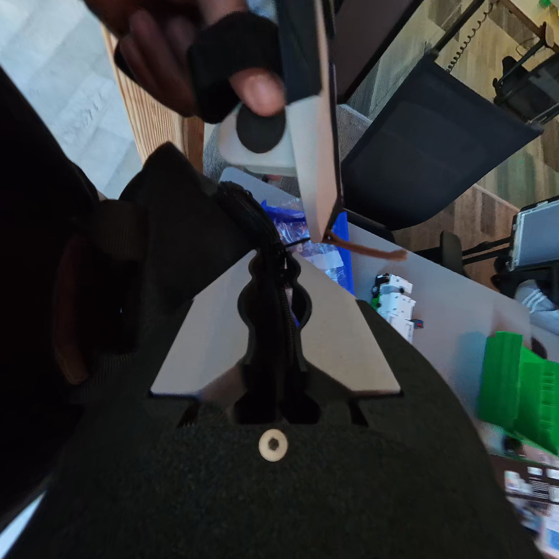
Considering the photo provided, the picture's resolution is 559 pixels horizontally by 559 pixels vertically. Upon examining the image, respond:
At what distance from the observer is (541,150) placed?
2806 millimetres

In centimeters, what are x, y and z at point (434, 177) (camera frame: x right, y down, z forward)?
(53.8, -35.7, 84.9)

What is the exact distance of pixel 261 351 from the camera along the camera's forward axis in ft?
0.43

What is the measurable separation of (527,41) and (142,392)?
561.2 centimetres

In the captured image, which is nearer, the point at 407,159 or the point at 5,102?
the point at 5,102

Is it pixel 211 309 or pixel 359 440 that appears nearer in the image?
pixel 359 440

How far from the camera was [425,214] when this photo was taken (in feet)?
3.24

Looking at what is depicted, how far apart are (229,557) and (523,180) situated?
3731 millimetres

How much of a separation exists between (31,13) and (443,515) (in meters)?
2.27

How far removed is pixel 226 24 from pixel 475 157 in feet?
3.22

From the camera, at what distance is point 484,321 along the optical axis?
2.759 feet

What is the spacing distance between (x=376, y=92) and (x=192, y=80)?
2.62 m

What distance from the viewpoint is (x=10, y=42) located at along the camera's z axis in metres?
1.17

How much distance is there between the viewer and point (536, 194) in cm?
257.1

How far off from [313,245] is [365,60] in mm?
461

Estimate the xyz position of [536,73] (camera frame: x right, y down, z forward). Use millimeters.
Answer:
(1872, -1506, 1779)

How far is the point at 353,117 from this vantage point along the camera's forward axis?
1.91 m

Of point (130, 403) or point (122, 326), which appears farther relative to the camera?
point (122, 326)

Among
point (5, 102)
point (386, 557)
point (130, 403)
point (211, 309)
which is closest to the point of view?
point (386, 557)

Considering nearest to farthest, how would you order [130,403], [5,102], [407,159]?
[130,403], [5,102], [407,159]

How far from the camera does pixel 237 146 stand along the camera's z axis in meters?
0.12

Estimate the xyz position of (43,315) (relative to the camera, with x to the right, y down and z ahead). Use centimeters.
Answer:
(-13.8, 2.1, 14.0)

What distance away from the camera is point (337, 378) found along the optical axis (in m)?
0.07
